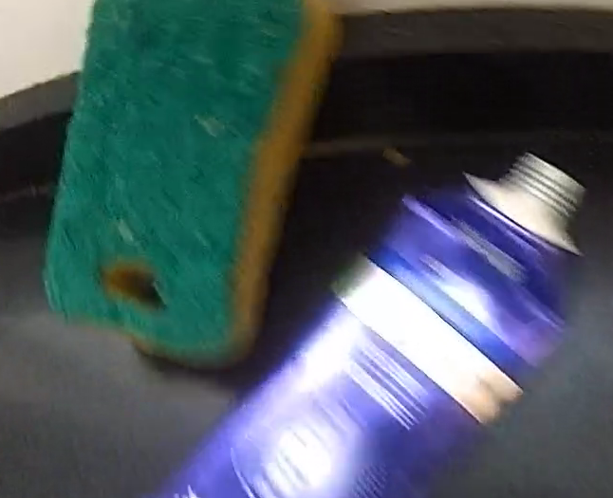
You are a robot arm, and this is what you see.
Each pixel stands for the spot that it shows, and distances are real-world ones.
The vector from pixel (516, 464) to pixel (9, 321) has a length of 7.6 inches.
From the look of it, pixel (395, 90) is 7.1 inches from the camera.
The distance from the camera to pixel (243, 73) is 5.9 inches.
The nearer to the camera, of pixel (327, 25) and pixel (58, 330), is pixel (327, 25).
Comparing pixel (9, 321) with pixel (269, 175), the nearer to the camera is pixel (269, 175).
